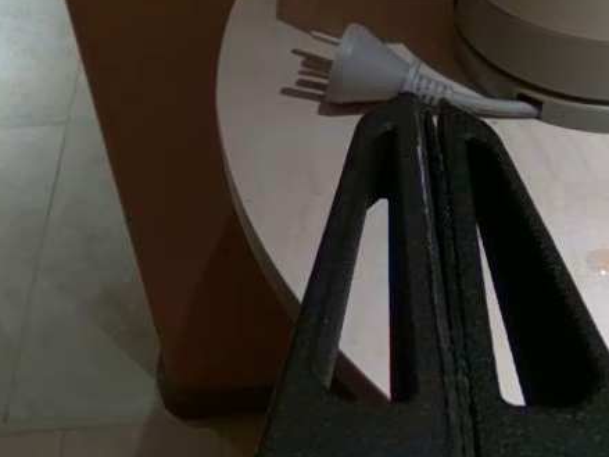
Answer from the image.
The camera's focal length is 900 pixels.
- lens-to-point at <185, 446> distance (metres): 1.2
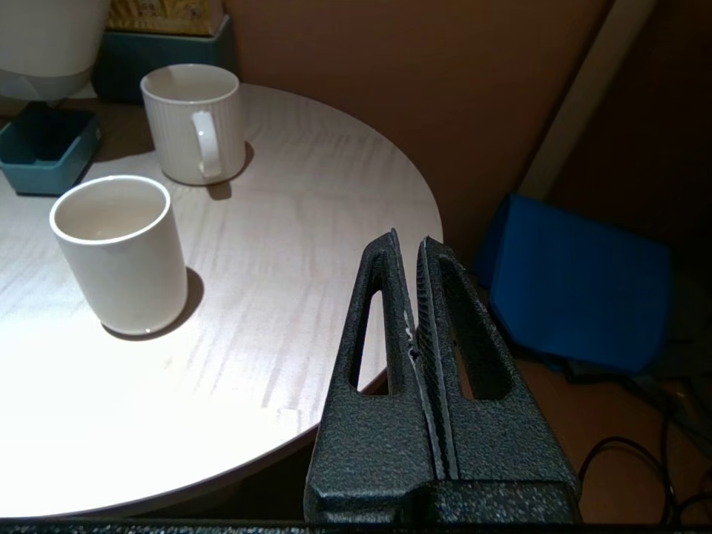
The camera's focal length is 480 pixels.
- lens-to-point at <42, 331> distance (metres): 0.4
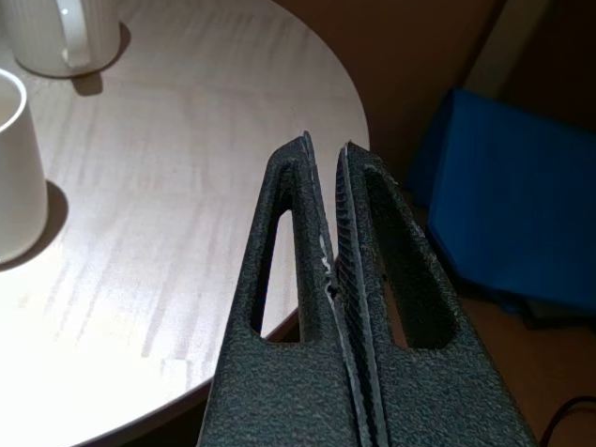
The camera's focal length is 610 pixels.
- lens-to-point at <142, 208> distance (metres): 0.4
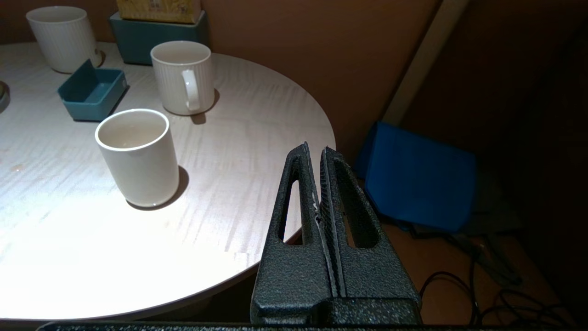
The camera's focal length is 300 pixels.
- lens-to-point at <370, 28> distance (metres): 0.7
